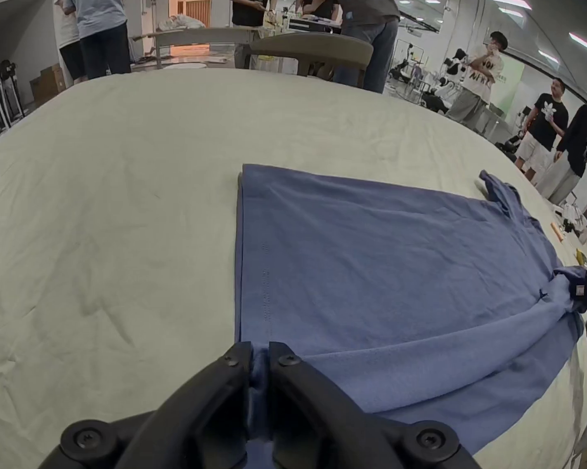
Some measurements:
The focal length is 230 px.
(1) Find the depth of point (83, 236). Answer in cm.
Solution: 15.1 centimetres from the camera.
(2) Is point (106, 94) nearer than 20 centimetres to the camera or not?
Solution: No.
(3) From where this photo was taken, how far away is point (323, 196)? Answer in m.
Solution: Maybe 0.239 metres.
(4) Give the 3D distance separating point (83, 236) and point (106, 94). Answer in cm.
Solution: Close to 53.0 centimetres.
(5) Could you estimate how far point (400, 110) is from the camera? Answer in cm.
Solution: Around 62.2 centimetres.
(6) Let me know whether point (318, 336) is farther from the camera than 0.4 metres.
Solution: No.
